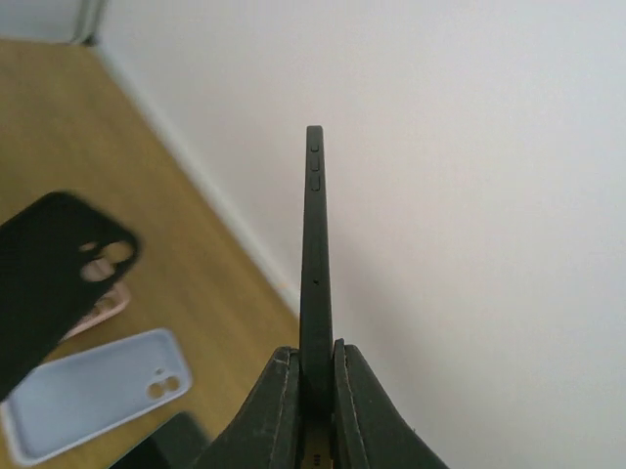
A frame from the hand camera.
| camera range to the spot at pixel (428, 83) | 0.393 m |
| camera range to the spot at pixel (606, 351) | 0.379 m |
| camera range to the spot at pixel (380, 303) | 0.507 m |
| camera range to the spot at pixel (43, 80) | 0.533 m |
